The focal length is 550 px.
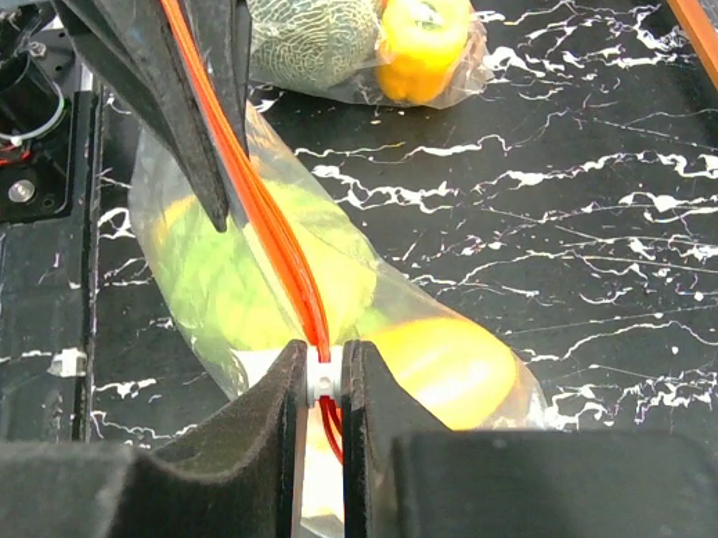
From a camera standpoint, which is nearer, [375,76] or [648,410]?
[648,410]

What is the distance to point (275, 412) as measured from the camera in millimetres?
90

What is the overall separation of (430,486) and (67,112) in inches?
20.20

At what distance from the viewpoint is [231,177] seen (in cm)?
13.8

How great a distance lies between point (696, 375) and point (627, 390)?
5.2 centimetres

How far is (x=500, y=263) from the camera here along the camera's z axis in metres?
0.411

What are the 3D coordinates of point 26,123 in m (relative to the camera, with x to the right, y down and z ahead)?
(-0.262, -0.115, 0.431)

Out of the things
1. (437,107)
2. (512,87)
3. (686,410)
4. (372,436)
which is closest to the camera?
(372,436)

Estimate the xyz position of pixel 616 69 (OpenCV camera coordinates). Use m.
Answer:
(0.229, -0.177, 0.485)

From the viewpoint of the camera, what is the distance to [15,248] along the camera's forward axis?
0.422 metres

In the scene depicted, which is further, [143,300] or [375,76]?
[375,76]

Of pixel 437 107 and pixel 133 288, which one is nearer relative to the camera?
pixel 133 288

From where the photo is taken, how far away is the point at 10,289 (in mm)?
408

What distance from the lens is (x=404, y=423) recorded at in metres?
0.085

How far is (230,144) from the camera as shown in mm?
133

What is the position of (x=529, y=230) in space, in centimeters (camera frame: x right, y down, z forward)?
(13.2, -3.0, 42.2)

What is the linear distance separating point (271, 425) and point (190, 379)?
1.038 ft

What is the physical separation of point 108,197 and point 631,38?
1.576 feet

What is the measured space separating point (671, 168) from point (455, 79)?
195mm

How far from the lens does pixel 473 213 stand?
0.428 metres

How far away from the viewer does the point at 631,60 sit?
49.0 centimetres

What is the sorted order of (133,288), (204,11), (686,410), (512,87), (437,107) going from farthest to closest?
(512,87) → (437,107) → (133,288) → (686,410) → (204,11)

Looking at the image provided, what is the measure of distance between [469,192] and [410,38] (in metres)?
0.124
